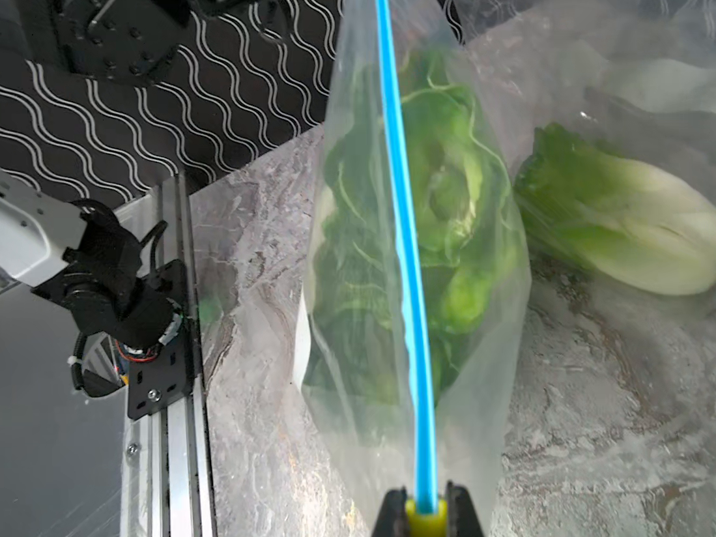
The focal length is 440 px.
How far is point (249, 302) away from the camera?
55.0 centimetres

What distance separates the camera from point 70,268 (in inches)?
17.63

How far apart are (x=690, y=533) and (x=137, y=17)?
0.477 meters

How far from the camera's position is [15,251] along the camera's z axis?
424mm

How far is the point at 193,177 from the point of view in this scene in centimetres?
79.7

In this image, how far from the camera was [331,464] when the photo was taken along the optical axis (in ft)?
1.289

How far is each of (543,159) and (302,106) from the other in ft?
1.689

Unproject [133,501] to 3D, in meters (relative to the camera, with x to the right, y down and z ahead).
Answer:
(-0.206, 0.206, 0.457)

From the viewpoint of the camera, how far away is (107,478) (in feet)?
1.595

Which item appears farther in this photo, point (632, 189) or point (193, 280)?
point (193, 280)

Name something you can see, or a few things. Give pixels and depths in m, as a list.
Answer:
- lone cabbage (630, 229): 0.313 m

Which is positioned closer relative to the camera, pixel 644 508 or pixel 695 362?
pixel 644 508

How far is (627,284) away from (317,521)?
1.094 ft

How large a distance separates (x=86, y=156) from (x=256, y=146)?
0.787ft

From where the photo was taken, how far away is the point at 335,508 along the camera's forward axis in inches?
14.59

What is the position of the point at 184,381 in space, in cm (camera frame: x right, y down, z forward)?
(-17.9, 11.2, 50.6)

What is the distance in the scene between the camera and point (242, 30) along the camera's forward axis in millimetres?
676

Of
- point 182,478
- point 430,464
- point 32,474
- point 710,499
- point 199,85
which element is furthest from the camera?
point 199,85
